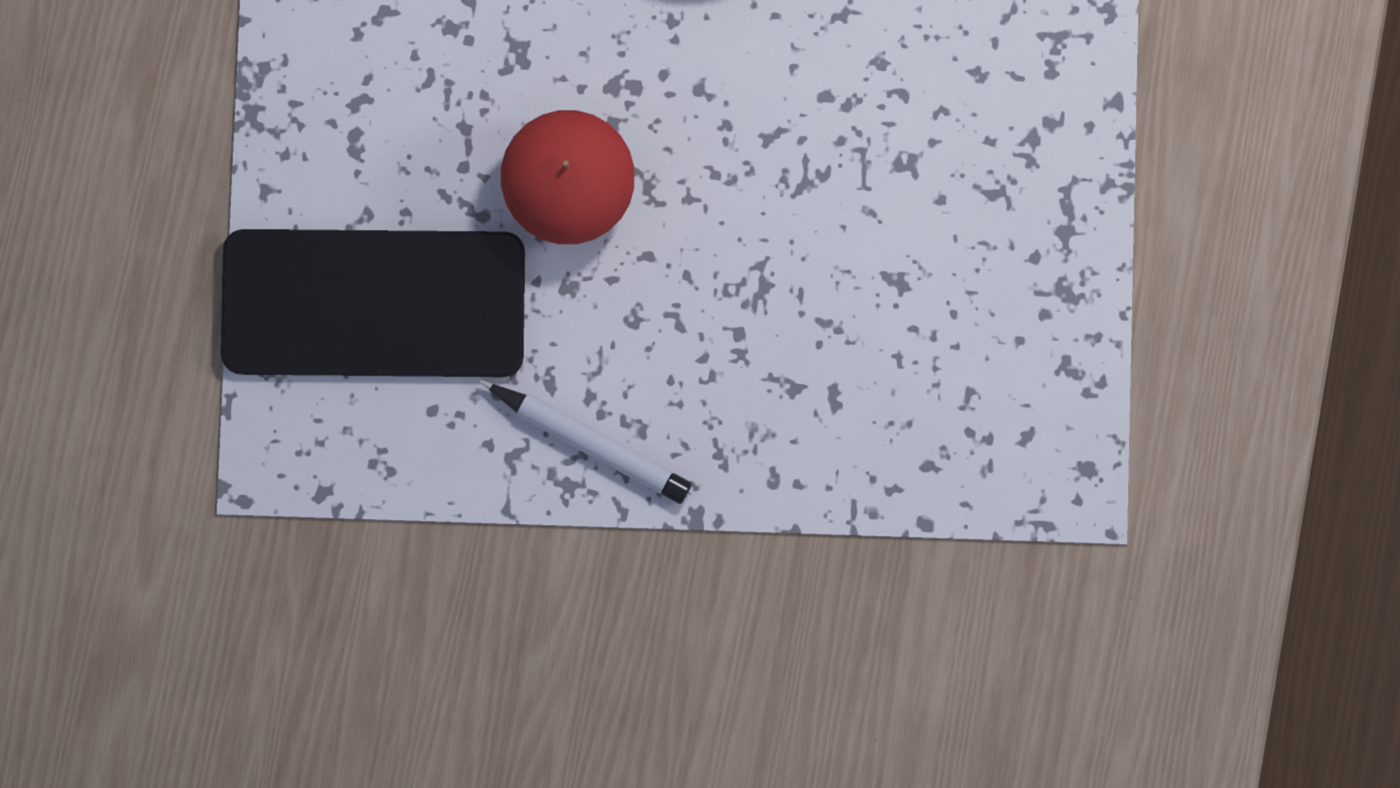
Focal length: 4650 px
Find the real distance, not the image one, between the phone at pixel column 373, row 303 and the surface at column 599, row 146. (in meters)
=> Looks like 0.14m.
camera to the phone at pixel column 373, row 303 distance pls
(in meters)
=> That's 2.26m.
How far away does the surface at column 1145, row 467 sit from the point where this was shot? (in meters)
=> 2.26m.
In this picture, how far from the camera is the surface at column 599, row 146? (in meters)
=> Depth: 2.22m.
